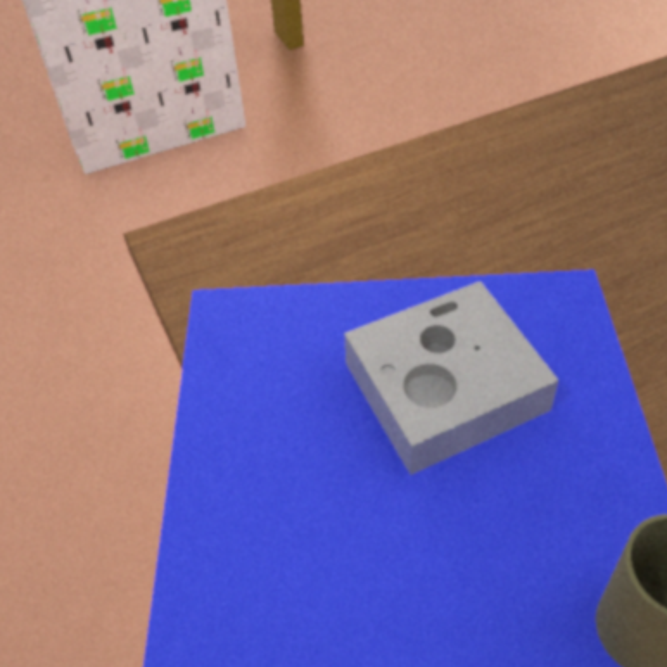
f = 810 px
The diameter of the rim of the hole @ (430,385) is 4.5 centimetres.
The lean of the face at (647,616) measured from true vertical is 0°.
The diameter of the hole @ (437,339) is 3.2 centimetres.
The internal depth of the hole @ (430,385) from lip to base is 1.6 centimetres.
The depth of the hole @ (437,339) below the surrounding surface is 2.7 centimetres.
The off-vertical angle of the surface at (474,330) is 90°.
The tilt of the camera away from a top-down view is 39°.
